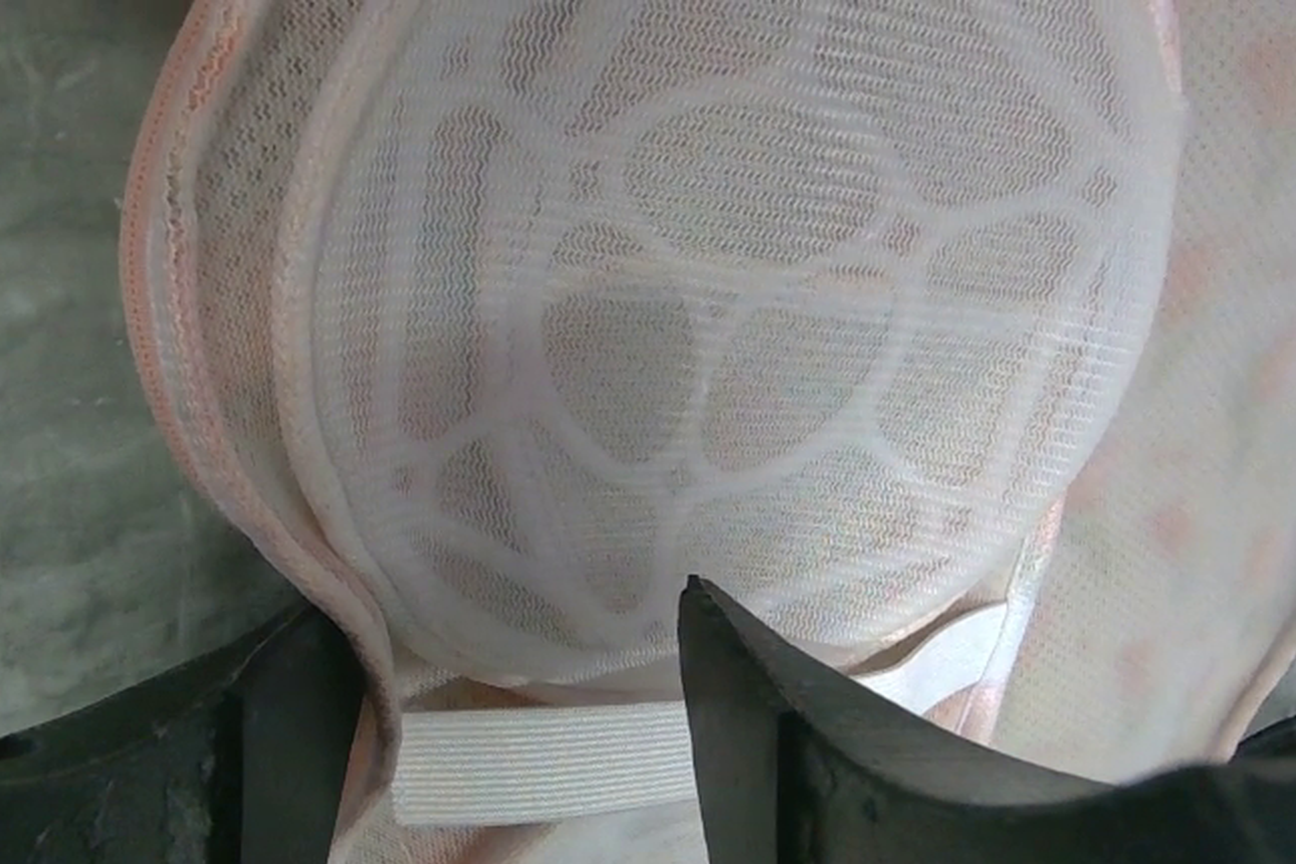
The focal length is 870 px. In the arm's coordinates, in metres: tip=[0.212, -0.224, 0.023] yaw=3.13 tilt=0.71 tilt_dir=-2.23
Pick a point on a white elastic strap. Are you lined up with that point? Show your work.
White elastic strap: at (541, 758)
Where the gripper would land, going straight down: (502, 574)
Gap right in the image ≈ 0.006 m
Gap up in the image ≈ -0.040 m
Image right, in the arm's axes = (cos(yaw), sin(yaw)) = (cos(3.13), sin(3.13)) = (-1.000, 0.012)
Image up, in the arm's axes = (-sin(yaw), cos(yaw)) = (-0.012, -1.000)
Move = gap right × image right + gap up × image up = 0.006 × (-1.000, 0.012) + (-0.040) × (-0.012, -1.000) = (-0.006, 0.040) m
Target = tip + move = (0.212, -0.224) + (-0.006, 0.040) = (0.206, -0.184) m
Distance to move = √((-0.006)² + 0.040²) = 0.040 m
Lined up (within 0.02 m)? 0.040 ≥ 0.02, so no
